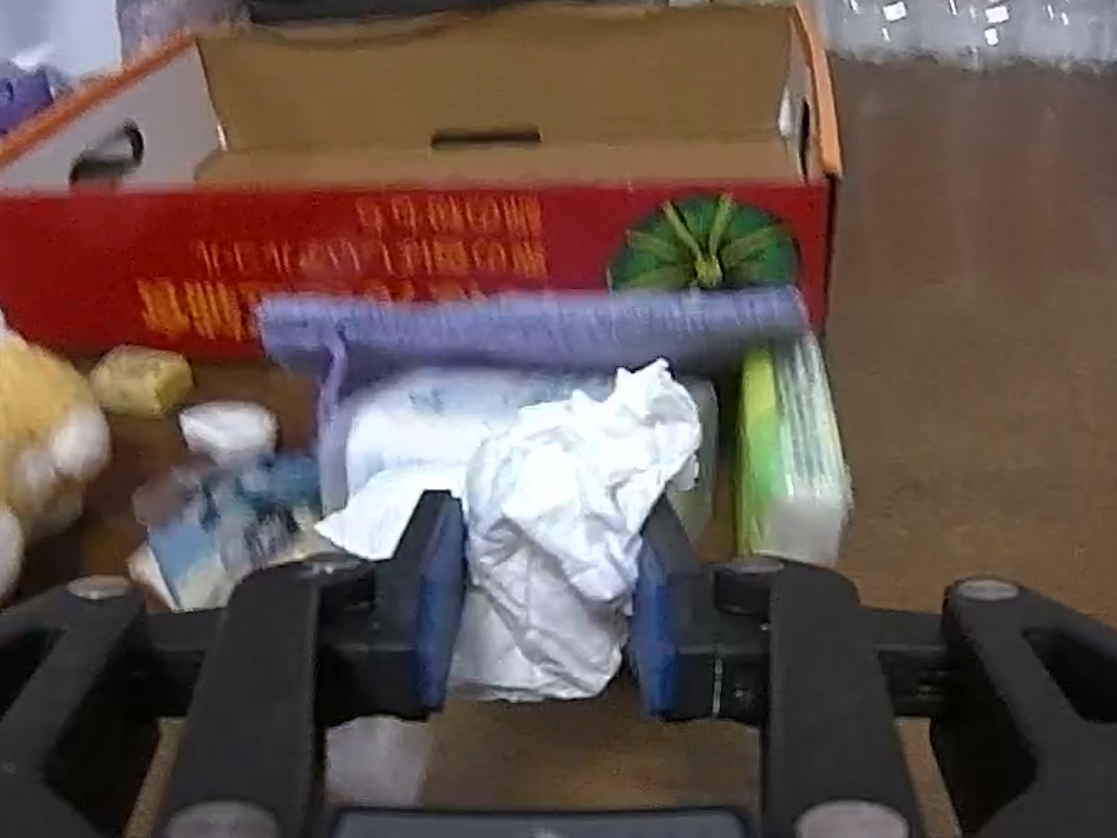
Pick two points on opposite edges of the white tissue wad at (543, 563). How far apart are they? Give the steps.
True span ≈ 4.3 cm
Edge pixels: (494, 697), (605, 396)
Apparent span = √((605 − 494)² + (697 − 396)²) = 321 px
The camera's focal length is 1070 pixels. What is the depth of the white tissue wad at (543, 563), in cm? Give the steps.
Distance from the camera = focal length × true span ÷ apparent span = 1070 × 4.3 ÷ 321 = 14.3 cm
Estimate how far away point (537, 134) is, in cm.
55.0
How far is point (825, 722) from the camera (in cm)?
6.9
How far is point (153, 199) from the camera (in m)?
0.34
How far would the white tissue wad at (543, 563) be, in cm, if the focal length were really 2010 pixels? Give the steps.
Distance from the camera = focal length × true span ÷ apparent span = 2010 × 4.3 ÷ 321 = 26.9 cm
